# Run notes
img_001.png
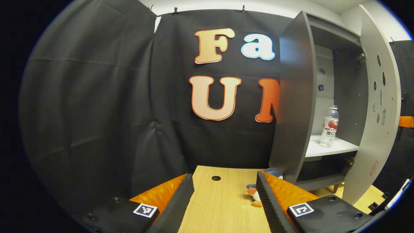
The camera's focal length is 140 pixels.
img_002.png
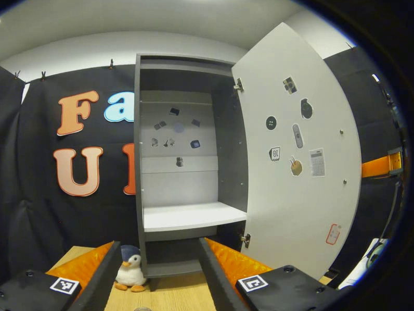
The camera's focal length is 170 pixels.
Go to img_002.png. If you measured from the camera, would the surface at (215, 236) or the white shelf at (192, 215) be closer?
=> Looks like the white shelf at (192, 215).
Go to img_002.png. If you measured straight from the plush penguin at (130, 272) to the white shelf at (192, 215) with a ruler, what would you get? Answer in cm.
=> I get 34 centimeters.
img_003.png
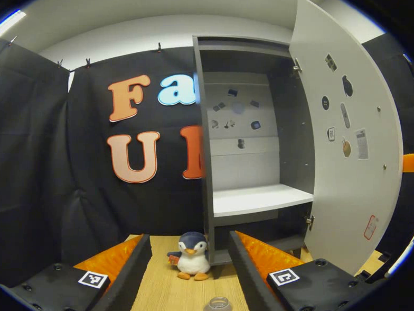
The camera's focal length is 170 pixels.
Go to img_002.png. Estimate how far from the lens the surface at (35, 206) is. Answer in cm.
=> Roughly 54 centimeters.
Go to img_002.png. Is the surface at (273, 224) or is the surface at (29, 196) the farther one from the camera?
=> The surface at (29, 196) is deeper.
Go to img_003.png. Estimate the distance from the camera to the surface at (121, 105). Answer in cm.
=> 89 centimeters from the camera.
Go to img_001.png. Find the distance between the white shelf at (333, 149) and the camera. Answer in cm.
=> I'd say 37 centimeters.
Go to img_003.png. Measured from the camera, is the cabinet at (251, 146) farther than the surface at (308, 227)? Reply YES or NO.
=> YES
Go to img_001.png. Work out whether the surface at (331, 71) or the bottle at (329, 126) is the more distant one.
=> The farther one is the surface at (331, 71).
